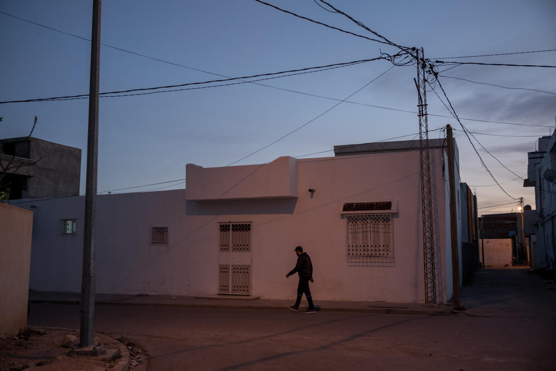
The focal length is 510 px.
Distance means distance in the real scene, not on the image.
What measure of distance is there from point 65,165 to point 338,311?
31.1m

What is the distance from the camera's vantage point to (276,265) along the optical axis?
17516mm

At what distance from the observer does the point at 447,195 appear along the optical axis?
53.6 feet

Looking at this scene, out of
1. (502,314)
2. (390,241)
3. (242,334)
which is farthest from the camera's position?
(390,241)

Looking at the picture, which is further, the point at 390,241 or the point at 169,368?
the point at 390,241

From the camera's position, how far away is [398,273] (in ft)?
51.6

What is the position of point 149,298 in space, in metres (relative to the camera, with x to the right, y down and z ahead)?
(-4.59, 4.07, 18.20)

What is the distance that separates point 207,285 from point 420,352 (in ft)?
37.8

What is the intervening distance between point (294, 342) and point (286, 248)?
822cm

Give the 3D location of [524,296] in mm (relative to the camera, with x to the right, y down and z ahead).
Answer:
(8285, 3736, 17062)

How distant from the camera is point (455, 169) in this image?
2053 cm

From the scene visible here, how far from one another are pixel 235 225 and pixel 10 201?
13.1 metres

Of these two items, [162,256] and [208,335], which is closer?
[208,335]

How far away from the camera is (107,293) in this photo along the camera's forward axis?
66.9 feet

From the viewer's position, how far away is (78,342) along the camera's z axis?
8.79m

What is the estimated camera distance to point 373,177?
1641cm

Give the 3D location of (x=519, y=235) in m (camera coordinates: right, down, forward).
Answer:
(33.43, 6.86, 70.44)

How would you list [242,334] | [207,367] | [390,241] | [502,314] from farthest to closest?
[390,241] > [502,314] > [242,334] > [207,367]

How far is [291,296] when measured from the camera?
1719 cm

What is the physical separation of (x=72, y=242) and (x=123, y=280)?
11.1 ft

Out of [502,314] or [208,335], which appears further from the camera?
[502,314]

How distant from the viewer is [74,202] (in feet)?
72.2

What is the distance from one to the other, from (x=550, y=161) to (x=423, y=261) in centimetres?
1781
